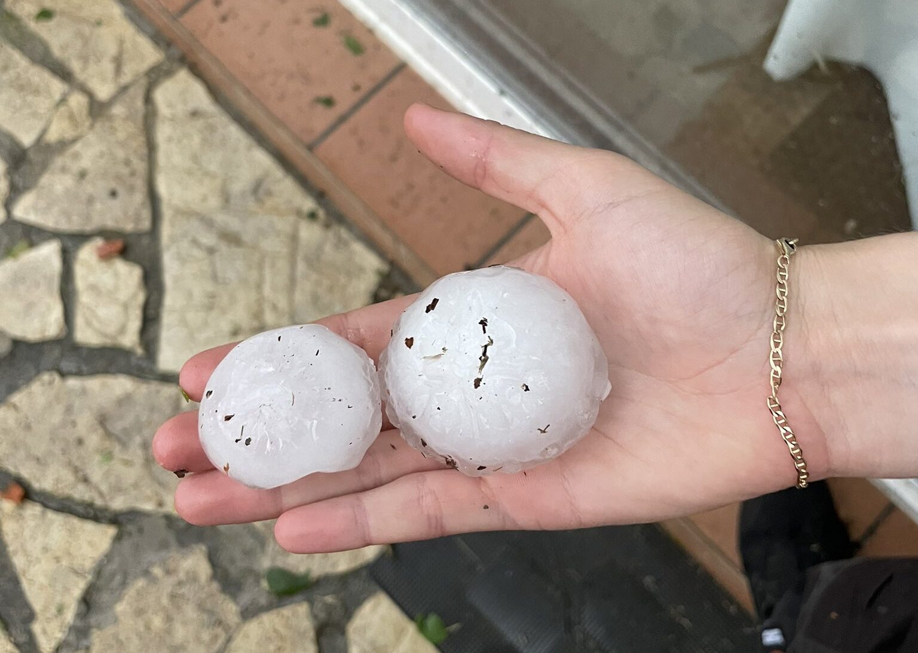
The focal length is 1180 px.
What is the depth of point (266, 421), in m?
0.270
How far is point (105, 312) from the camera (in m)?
0.382
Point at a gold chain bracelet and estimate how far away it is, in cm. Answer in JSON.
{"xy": [777, 357], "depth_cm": 28.2}
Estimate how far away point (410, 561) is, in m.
0.357
